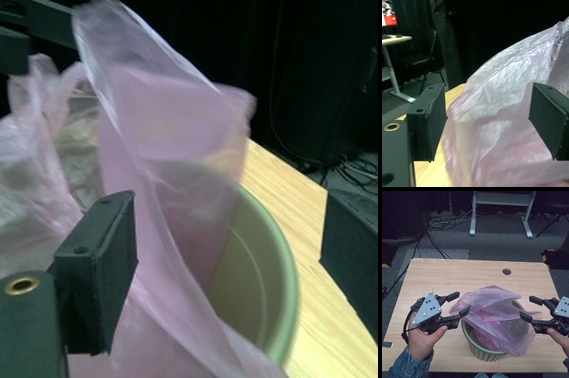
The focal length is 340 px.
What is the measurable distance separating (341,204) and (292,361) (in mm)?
320

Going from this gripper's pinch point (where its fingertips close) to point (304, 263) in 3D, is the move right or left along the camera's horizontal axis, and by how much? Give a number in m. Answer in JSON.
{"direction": "right", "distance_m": 0.146}

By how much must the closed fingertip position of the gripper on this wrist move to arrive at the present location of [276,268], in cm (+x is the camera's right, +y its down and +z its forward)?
(3.7, 3.9, 8.2)

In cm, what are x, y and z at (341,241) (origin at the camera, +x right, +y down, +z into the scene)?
(4.1, 1.4, 9.0)

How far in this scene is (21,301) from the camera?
6.1cm

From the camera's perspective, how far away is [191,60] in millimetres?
1563

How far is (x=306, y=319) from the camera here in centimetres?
39.3

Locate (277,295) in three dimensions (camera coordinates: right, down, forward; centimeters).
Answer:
(4.8, 5.7, 18.1)

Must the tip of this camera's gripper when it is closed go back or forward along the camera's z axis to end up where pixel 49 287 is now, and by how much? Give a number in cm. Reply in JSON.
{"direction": "back", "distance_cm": 4.8}

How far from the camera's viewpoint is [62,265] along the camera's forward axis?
0.226 ft

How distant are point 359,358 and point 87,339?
1.262ft

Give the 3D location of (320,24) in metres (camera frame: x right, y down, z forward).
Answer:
(0.572, -0.715, 1.459)

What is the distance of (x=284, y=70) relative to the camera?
162.9 cm

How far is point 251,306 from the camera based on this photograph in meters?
0.214

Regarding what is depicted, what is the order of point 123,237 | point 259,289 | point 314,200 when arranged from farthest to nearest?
point 314,200 → point 259,289 → point 123,237

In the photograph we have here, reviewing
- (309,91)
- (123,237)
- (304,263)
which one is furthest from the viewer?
(309,91)

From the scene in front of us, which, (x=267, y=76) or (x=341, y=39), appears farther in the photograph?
(x=267, y=76)

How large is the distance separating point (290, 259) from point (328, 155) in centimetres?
175.6

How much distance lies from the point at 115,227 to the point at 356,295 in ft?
0.203

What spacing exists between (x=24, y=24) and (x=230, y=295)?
24.2 cm

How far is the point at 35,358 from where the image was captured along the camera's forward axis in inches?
1.98

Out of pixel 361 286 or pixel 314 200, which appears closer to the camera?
pixel 361 286

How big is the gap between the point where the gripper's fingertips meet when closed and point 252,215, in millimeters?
122

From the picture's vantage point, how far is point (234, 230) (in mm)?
248

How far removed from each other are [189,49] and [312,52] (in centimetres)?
55.7

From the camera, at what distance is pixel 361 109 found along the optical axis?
1.731 m
